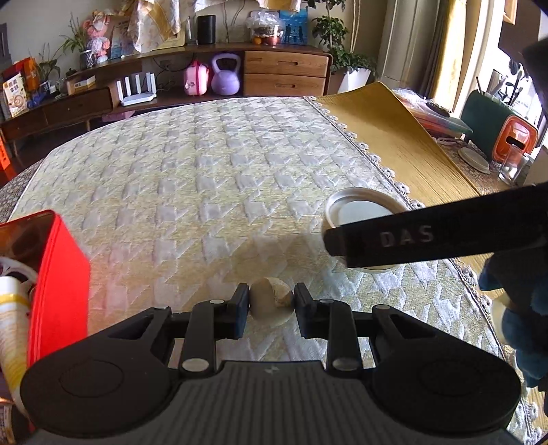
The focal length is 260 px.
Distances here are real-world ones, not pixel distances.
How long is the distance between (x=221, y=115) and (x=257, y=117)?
0.202 feet

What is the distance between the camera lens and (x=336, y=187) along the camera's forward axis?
27.8cm

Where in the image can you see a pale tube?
[12, 318]

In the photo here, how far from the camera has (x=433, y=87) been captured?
1145 mm

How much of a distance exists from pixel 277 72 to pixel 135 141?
4.158ft

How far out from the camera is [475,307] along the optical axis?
0.175m

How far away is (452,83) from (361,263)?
5.587ft

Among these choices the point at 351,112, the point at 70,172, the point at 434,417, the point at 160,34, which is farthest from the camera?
the point at 160,34

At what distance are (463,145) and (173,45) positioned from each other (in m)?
1.658

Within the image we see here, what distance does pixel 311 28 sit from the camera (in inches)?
52.20

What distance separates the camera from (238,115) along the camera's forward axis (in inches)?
15.80

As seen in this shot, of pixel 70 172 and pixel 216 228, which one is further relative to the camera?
pixel 70 172

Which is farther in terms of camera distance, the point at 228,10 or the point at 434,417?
the point at 228,10

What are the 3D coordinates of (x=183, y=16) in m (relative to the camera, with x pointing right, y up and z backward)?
(-0.537, 1.297, -1.101)

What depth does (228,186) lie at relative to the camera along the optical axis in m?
0.265

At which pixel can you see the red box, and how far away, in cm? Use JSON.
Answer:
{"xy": [58, 284], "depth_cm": 12.2}

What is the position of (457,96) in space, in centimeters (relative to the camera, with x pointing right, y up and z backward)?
(116.3, 82.7, -112.9)

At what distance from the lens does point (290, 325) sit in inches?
6.54

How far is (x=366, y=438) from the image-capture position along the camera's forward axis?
1.40 inches
